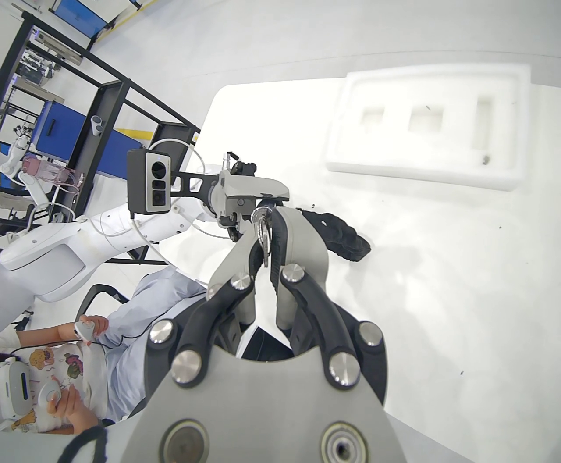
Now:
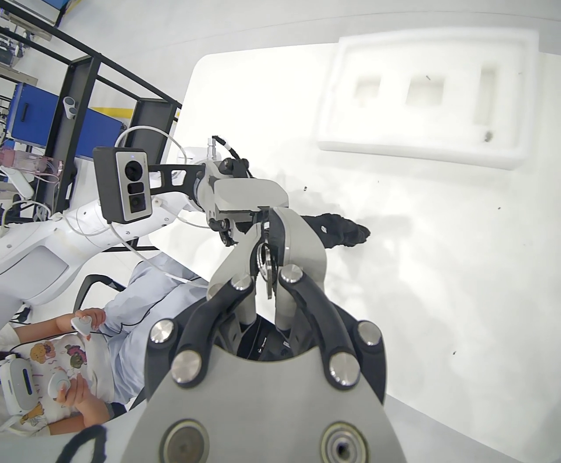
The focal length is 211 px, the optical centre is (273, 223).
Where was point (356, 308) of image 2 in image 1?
hidden
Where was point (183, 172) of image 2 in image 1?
[200, 180]
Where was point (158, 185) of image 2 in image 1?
[178, 189]
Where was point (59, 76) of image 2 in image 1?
[87, 97]
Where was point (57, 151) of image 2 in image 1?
[79, 165]
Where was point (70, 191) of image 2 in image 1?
[85, 205]
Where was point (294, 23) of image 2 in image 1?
[306, 61]
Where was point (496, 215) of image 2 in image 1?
[498, 234]
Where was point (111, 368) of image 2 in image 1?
[107, 381]
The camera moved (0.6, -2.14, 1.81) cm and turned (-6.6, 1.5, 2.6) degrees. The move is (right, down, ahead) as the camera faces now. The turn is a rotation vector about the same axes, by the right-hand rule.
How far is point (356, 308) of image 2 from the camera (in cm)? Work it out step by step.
In image 1: hidden, so can't triangulate
Depth ≈ 37.2 cm
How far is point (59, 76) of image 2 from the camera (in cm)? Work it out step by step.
In image 1: (87, 97)
Lens distortion: too large to triangulate
Depth ≈ 257.7 cm
